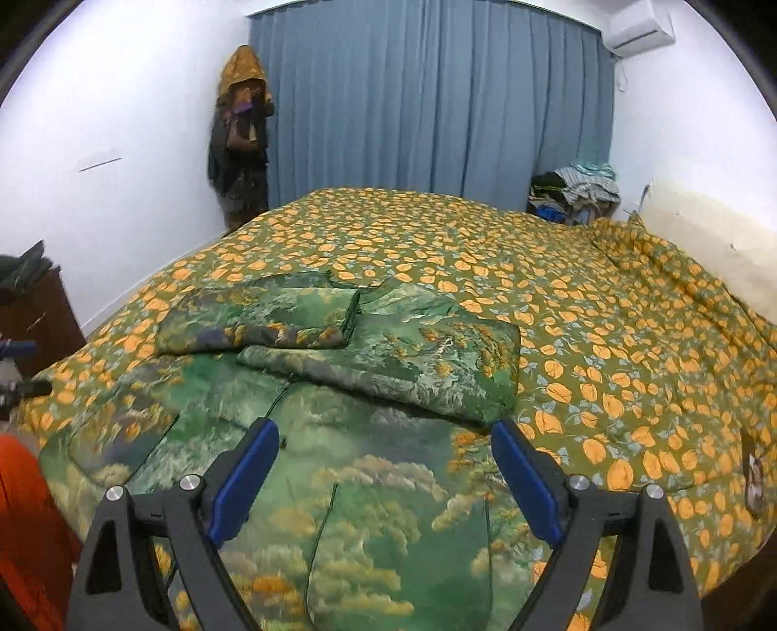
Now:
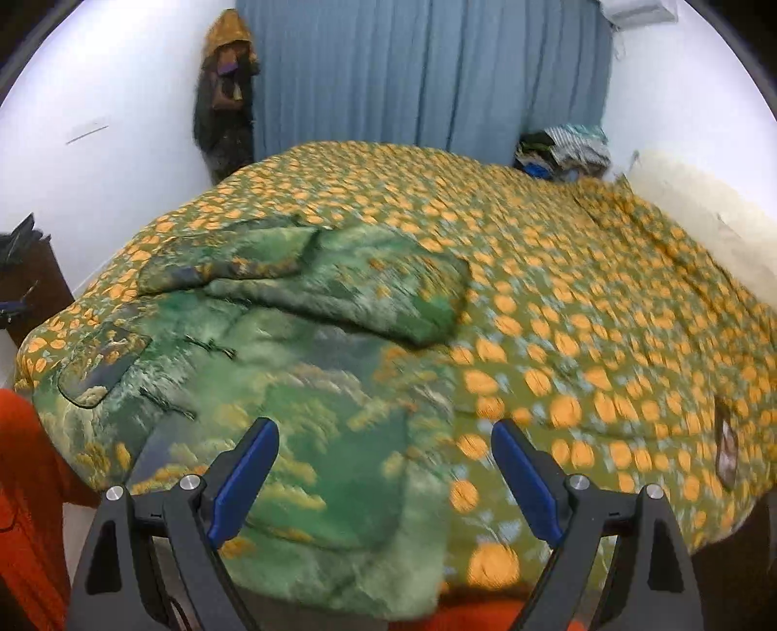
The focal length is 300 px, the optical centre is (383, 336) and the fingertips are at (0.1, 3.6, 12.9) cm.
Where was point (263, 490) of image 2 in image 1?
[345, 600]
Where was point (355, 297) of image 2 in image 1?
[416, 376]
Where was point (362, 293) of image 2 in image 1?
[422, 372]
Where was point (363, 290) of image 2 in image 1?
[423, 368]
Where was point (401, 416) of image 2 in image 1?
[483, 510]
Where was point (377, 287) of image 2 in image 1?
[436, 364]
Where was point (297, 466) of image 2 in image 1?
[380, 574]
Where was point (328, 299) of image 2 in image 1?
[387, 380]
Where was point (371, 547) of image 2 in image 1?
out of view
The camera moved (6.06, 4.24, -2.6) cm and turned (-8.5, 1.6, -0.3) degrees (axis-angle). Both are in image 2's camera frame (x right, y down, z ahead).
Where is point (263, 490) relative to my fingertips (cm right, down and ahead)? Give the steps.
In image 1: (345, 600)
Lens distortion: too large to triangulate
Estimated depth ≈ 20.0 cm
Right of the camera ≈ -9.5 cm
Down from the camera ≈ 12.2 cm
Offset = (right, down, depth) - fingertips = (-9.5, 12.2, 20.0) - (0.1, 3.6, 12.9) = (-9.6, 8.6, 7.1) cm
Is that point where the fingertips would close? no
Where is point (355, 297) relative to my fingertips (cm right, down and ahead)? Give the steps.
In image 1: (416, 376)
Lens distortion: small
Corrected for the turn = (416, 376) rotated by (8.5, -1.6, 0.3) degrees = (407, 331)
Disparity in x = 407 - 355 = 52 px
Pixels from centre = 407 - 383 = 24 px
Depth = (focal length × move right - pixels from centre × move ahead) / disparity = (300 × 6.06 - 24 × (-2.6)) / 52 = (1818 - (-62.4)) / 52 = 1880.4 / 52 = 36.2 cm
Right of the camera = (x - centre x) × depth / focal length = (355 - 383) × 36.2 / 300 = -3.4 cm
Down from the camera = (y - centre y) × depth / focal length = (297 - 336) × 36.2 / 300 = -4.7 cm
Offset = (right, down, depth) - fingertips = (-3.4, -4.7, 36.2) - (0.1, 3.6, 12.9) = (-3.5, -8.3, 23.3) cm
Is that point where the fingertips would close? no
